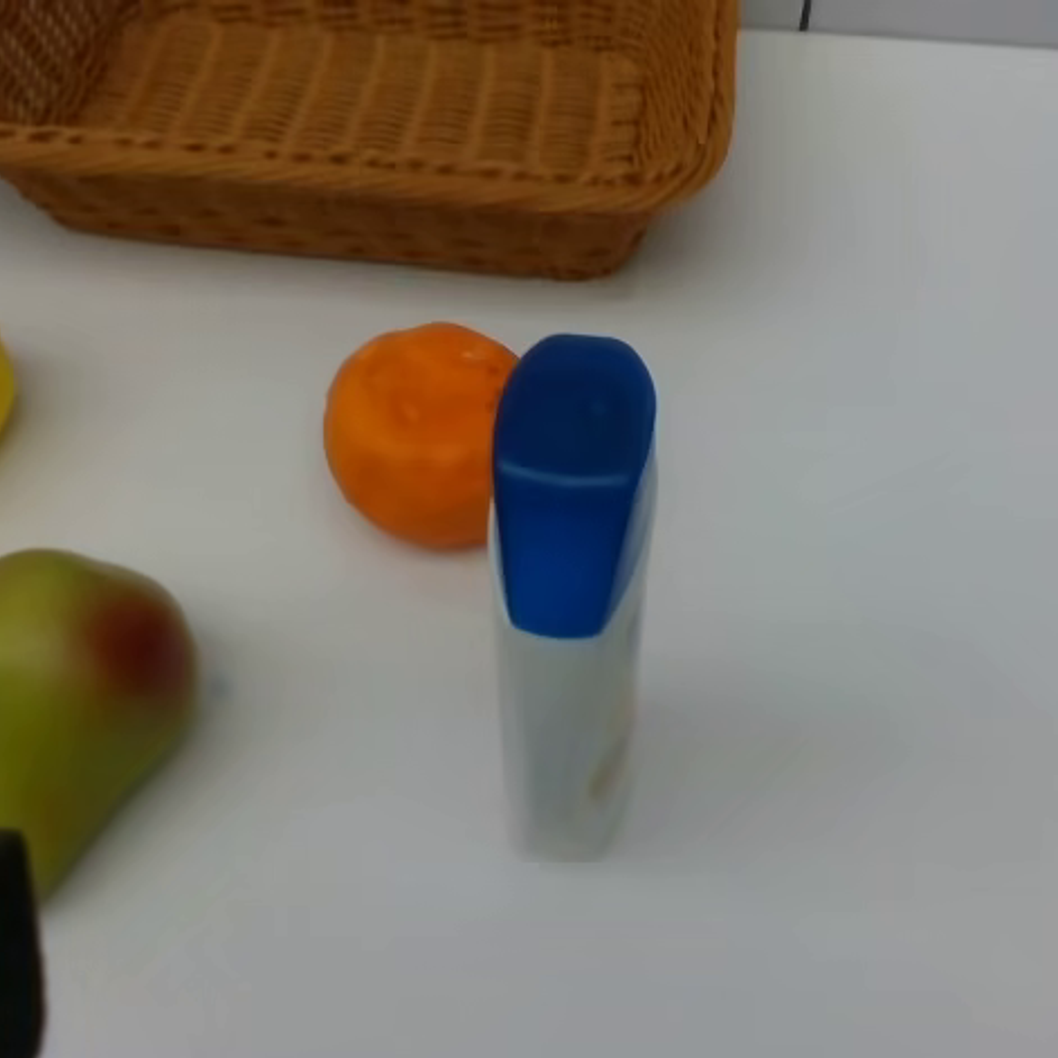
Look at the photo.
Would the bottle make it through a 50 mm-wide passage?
yes
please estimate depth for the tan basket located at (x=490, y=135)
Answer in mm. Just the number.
558
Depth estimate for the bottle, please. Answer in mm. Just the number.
263
